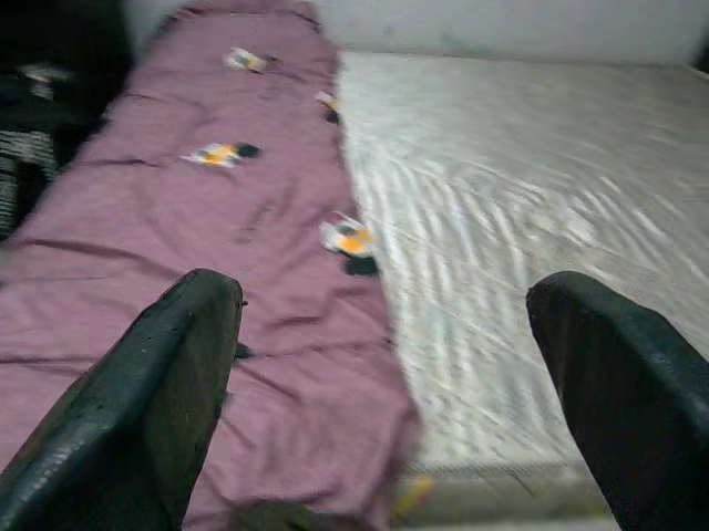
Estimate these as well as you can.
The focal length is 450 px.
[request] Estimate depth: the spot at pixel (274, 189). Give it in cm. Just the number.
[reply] 73.2
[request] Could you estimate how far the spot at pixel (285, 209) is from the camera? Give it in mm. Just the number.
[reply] 692
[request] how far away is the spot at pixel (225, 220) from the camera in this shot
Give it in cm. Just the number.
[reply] 67.1
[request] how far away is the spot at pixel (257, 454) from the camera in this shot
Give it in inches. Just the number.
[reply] 15.0
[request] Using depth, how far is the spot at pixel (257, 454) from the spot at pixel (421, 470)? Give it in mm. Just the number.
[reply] 160
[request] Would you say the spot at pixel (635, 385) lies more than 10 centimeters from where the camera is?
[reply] No
